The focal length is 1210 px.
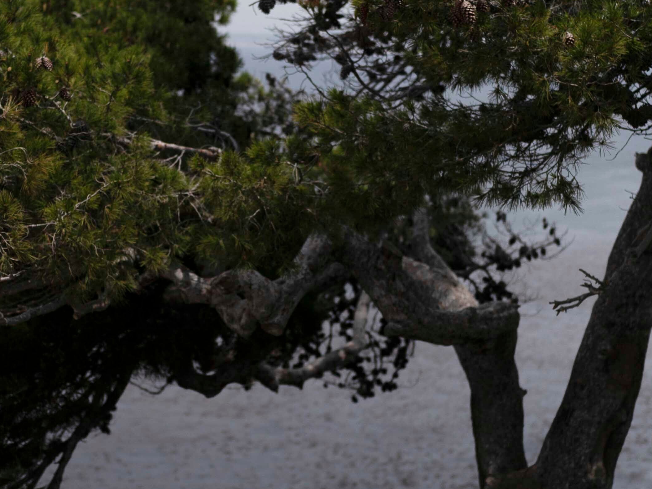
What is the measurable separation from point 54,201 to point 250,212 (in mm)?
1105

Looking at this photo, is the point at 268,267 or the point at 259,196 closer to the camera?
the point at 259,196

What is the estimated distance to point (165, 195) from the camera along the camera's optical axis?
6.90m

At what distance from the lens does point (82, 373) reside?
9414 millimetres

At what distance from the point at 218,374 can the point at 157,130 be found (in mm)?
2438

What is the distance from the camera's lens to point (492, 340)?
9.16 meters

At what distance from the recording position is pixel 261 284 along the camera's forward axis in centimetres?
789

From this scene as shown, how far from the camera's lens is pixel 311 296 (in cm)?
1032

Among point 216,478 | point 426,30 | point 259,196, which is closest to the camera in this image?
point 426,30

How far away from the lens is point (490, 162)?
21.2ft

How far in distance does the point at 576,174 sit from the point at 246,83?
4.20 meters

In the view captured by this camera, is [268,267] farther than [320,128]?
Yes

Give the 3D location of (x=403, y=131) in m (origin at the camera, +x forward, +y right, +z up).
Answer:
(6.41, 0.41, 0.60)

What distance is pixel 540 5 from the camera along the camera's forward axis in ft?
18.8

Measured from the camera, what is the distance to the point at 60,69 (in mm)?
6907

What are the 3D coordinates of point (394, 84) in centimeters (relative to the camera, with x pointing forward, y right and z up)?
(743, 42, 98)

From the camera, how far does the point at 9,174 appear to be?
6.59 m

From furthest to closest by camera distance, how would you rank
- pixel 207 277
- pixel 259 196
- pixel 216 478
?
pixel 216 478 → pixel 207 277 → pixel 259 196

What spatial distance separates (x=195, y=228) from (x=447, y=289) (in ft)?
7.67

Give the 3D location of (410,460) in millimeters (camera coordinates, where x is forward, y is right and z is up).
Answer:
(22556, 1554, -4003)

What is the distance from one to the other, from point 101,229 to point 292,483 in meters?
15.8

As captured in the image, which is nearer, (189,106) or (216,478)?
(189,106)

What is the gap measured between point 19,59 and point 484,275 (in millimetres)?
6298
